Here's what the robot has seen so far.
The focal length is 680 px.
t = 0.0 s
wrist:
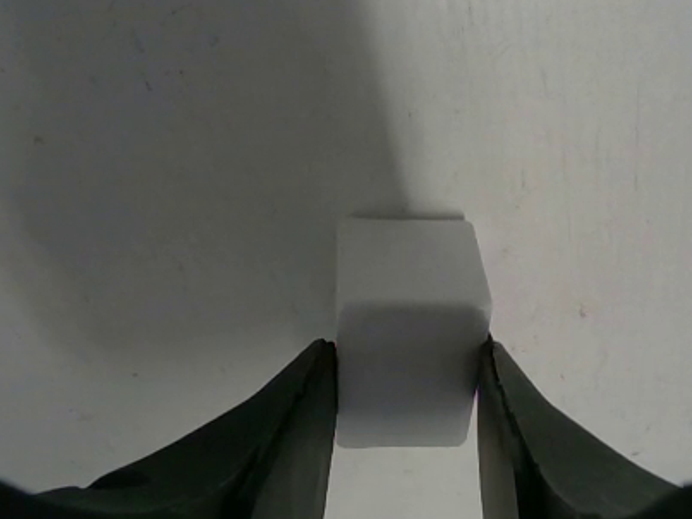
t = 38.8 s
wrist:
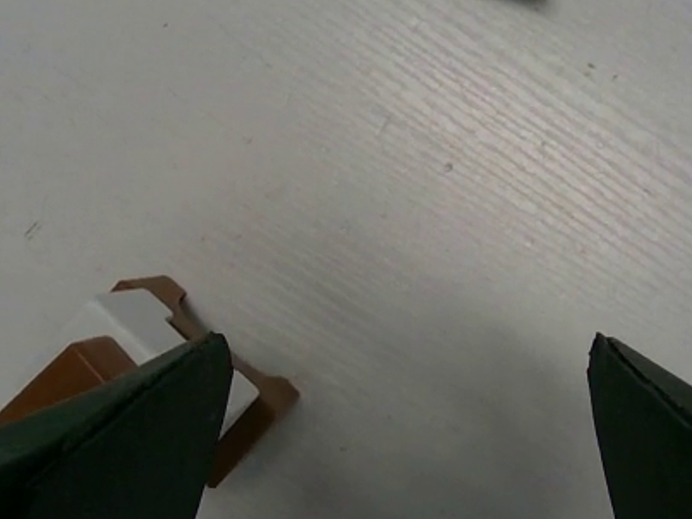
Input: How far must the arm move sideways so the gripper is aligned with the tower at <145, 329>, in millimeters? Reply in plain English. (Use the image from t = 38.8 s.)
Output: The left/right gap between the gripper fingers and the tower at <145, 329> measures 66 millimetres left.
